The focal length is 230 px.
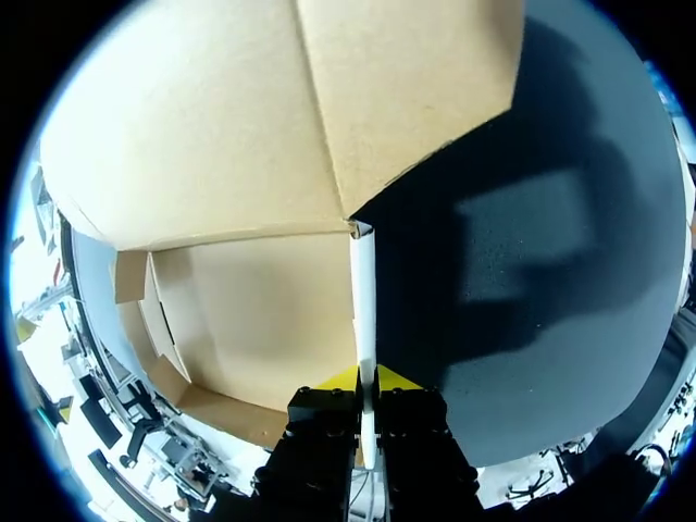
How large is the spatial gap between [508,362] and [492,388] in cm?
2.3

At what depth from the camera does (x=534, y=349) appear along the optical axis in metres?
0.114

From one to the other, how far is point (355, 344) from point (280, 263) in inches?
2.26

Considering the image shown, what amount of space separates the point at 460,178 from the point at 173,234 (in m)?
0.162

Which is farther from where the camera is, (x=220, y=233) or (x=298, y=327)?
(x=298, y=327)

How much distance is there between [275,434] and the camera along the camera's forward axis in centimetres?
13.0

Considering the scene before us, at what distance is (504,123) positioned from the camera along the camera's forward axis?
3.24 inches

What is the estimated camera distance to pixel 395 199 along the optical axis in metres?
0.103

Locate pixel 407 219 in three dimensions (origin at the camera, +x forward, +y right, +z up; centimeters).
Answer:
(10.5, 2.0, 2.8)

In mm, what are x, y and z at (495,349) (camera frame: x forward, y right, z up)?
(117, 79, -43)

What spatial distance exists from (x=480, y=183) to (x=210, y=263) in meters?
0.156

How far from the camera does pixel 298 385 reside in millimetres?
137

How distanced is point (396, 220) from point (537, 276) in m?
0.086

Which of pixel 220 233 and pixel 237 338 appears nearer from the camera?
pixel 220 233

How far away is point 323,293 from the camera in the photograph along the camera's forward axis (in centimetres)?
11.2

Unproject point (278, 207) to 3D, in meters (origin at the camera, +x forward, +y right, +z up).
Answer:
(0.092, -0.037, 0.031)

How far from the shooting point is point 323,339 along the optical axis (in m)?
0.121

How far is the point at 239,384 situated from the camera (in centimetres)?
14.7

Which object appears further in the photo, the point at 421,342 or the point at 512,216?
the point at 421,342

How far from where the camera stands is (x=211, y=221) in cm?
9.6
